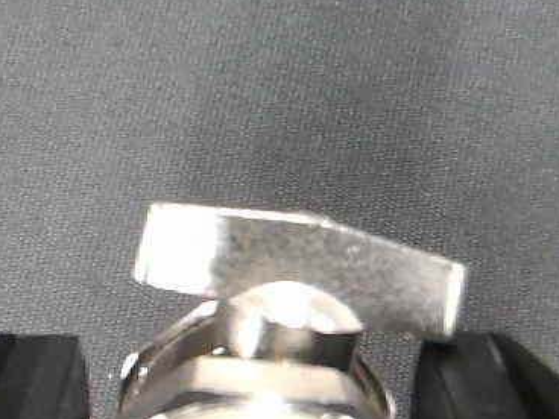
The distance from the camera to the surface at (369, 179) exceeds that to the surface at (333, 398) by 191 mm.
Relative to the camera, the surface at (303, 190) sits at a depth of 284 mm.
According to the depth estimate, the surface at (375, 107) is 288 mm from the camera.
